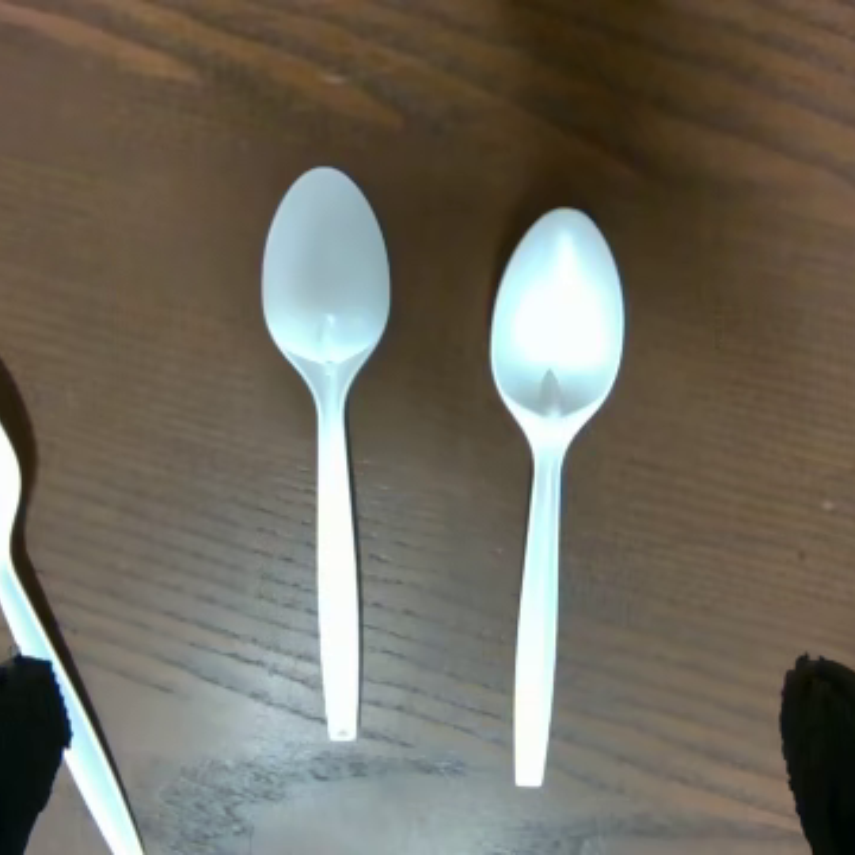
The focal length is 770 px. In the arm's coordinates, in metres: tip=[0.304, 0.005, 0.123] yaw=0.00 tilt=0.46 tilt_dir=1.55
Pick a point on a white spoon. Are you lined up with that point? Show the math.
White spoon: at (324, 250)
Spot straight below the gripper: (403, 542)
Offset right in the picture: about -0.023 m
Offset up in the picture: about 0.086 m
Picture right, in the arm's axes = (cos(yaw), sin(yaw)) = (cos(0.00), sin(0.00)) = (1.000, 0.000)
Picture up, in the arm's axes = (-sin(yaw), cos(yaw)) = (0.000, 1.000)
Move = offset right * picture right + offset up * picture up = -0.023 * (1.000, 0.000) + 0.086 * (0.000, 1.000) = (-0.023, 0.086) m
New position = tip + move = (0.304, 0.005) + (-0.023, 0.086) = (0.281, 0.091) m
Length of the move = sqrt((-0.023)^2 + 0.086^2) = 0.089 m
Lined up (within 0.02 m)? 0.089 >= 0.02, so no
